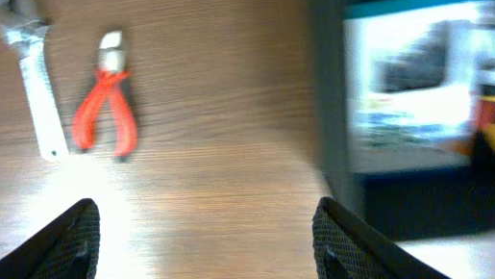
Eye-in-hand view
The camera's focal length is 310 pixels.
Operator: What lateral offset do the fingertips have to make up to be aligned with the silver adjustable wrench at (x=23, y=28)? (Unit: cm) Use signs: + is right.
Robot: -14.6
Operator: remaining fingertip advance to the silver adjustable wrench at (x=23, y=28)? (Unit: cm)
Robot: 16.7
